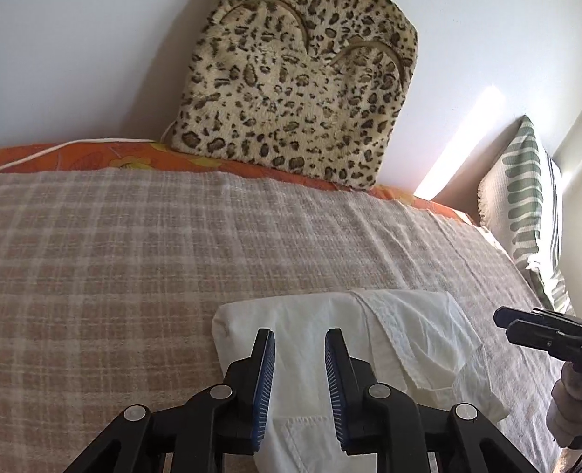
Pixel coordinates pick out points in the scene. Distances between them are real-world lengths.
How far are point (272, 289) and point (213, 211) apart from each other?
11.0 cm

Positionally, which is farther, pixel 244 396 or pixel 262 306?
pixel 262 306

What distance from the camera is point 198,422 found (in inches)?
2.37

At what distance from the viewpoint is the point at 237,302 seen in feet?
0.684

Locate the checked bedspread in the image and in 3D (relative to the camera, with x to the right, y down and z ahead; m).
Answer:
(72, 270), at (-0.180, 0.023, 0.184)

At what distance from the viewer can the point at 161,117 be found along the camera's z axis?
427 mm

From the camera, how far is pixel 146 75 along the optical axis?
0.362 meters

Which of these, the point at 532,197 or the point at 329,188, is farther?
the point at 532,197

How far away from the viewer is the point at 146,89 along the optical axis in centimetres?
38.1

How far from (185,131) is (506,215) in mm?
905

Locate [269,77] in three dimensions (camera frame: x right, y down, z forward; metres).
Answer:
(-0.033, -0.230, 0.367)

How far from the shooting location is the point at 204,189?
0.322 m

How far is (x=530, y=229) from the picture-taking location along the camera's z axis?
25.71 inches

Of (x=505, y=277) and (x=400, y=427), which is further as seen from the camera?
(x=505, y=277)

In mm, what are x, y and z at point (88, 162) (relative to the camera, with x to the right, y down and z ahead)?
(-256, -101, 289)

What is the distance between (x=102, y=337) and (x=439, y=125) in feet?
2.543

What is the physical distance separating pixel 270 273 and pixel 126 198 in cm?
17.3

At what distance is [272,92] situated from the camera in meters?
0.381
